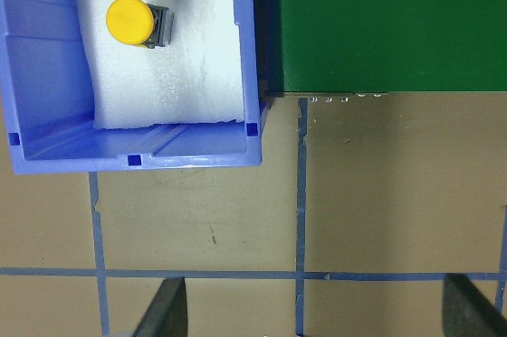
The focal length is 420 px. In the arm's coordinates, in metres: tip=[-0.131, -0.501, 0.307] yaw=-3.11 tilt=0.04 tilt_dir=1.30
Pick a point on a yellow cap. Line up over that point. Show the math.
Yellow cap: at (129, 16)
Spot straight below the gripper: (294, 144)
Offset right in the image ≈ -0.135 m
Offset up in the image ≈ 0.127 m
Image right, in the arm's axes = (cos(yaw), sin(yaw)) = (cos(-3.11), sin(-3.11)) = (-1.000, -0.032)
Image up, in the arm's axes = (-sin(yaw), cos(yaw)) = (0.032, -1.000)
Move = offset right × image right + offset up × image up = -0.135 × (-1.000, -0.032) + 0.127 × (0.032, -1.000) = (0.139, -0.123) m
New position = tip + move = (-0.131, -0.501) + (0.139, -0.123) = (0.008, -0.624) m
Distance to move = √(0.139² + (-0.123)²) = 0.186 m
Lined up to begin with (within 0.02 m)? 0.186 ≥ 0.02, so no
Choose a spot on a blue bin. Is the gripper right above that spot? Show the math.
Blue bin: at (42, 63)
Spot straight below the gripper: (294, 144)
Offset right in the image ≈ -0.220 m
Offset up in the image ≈ 0.092 m
Image right, in the arm's axes = (cos(yaw), sin(yaw)) = (cos(-3.11), sin(-3.11)) = (-1.000, -0.032)
Image up, in the arm's axes = (-sin(yaw), cos(yaw)) = (0.032, -1.000)
Move = offset right × image right + offset up × image up = -0.220 × (-1.000, -0.032) + 0.092 × (0.032, -1.000) = (0.223, -0.085) m
New position = tip + move = (-0.131, -0.501) + (0.223, -0.085) = (0.092, -0.586) m
Distance to move = √(0.223² + (-0.085)²) = 0.239 m
Lined up (within 0.02 m)? 0.239 ≥ 0.02, so no
